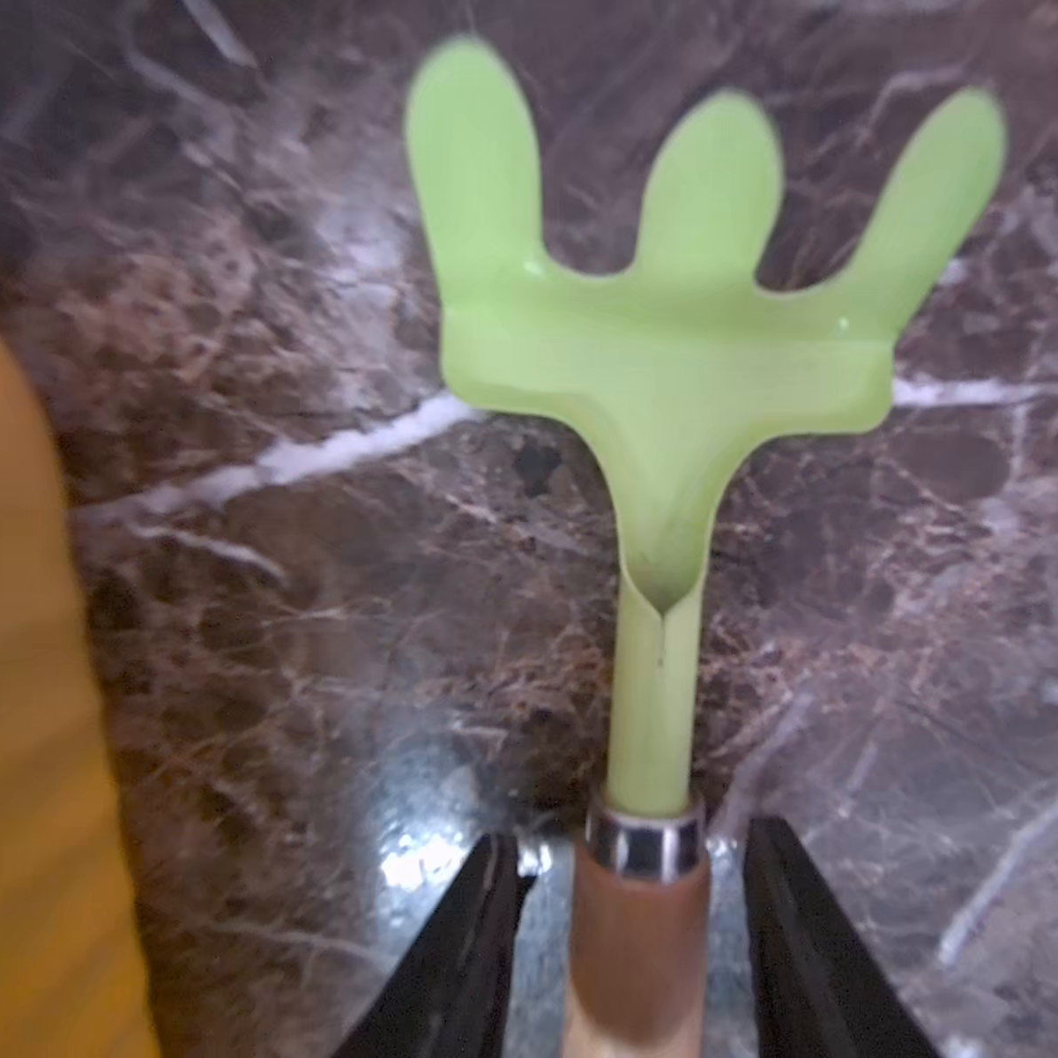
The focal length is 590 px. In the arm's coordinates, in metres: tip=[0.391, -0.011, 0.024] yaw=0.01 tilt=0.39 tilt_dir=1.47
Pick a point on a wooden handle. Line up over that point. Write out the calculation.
Wooden handle: at (637, 923)
Spot straight below the gripper: (648, 874)
Offset right in the picture ≈ -0.002 m
Offset up in the picture ≈ -0.004 m
Picture right, in the arm's axes = (cos(yaw), sin(yaw)) = (cos(0.01), sin(0.01)) = (1.000, 0.010)
Picture up, in the arm's axes = (-sin(yaw), cos(yaw)) = (-0.010, 1.000)
Move = offset right · picture right + offset up · picture up = -0.002 · (1.000, 0.010) + (-0.004) · (-0.010, 1.000) = (-0.002, -0.004) m
Goal = tip + move = (0.391, -0.011) + (-0.002, -0.004) = (0.389, -0.015) m
Distance to move = √((-0.002)² + (-0.004)²) = 0.004 m
Lined up before the move (within 0.02 m)? 0.004 < 0.02, so yes
